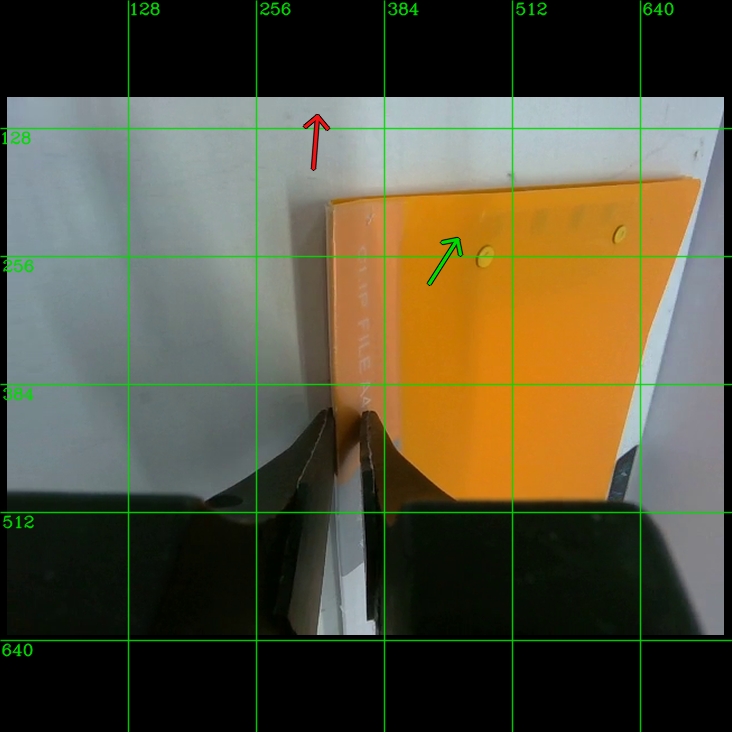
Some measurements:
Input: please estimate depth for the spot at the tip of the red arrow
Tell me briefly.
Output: Roughly 4.6 in.
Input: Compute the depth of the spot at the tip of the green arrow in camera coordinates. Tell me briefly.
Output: Close to 6.2 in.
